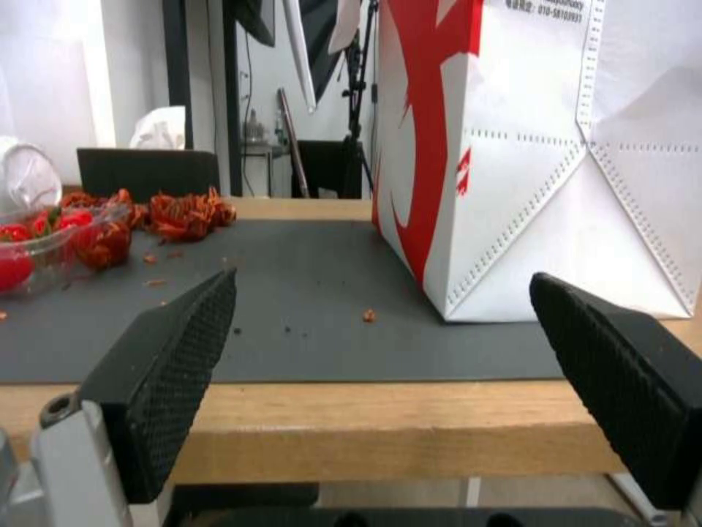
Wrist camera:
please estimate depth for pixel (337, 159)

Depth: 274.3cm.

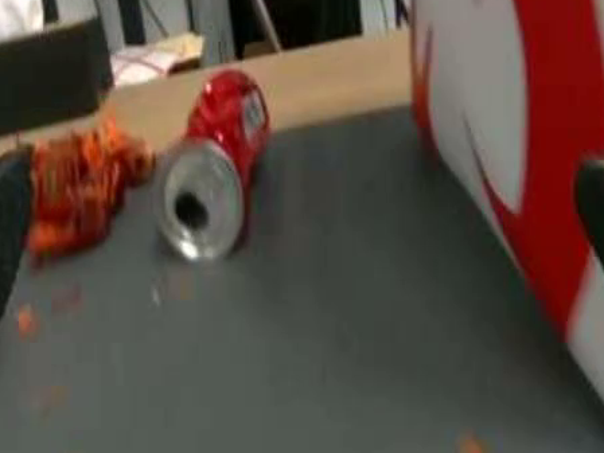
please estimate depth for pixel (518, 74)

Depth: 25.7cm.

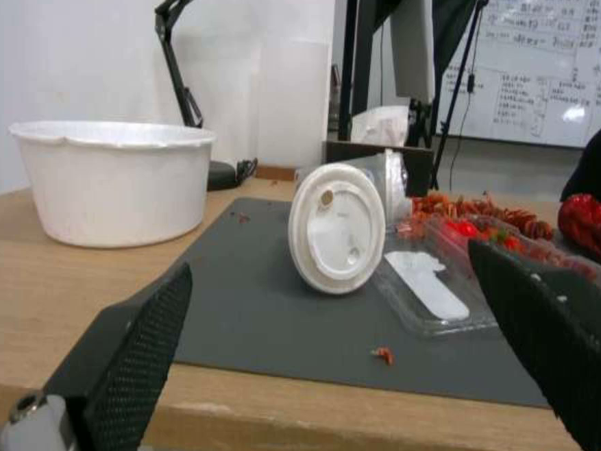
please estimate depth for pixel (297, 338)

Depth: 25.0cm.

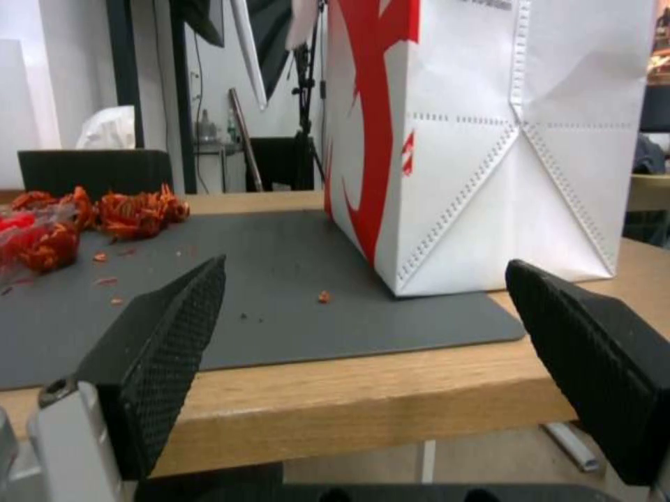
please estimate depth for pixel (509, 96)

Depth: 23.0cm.

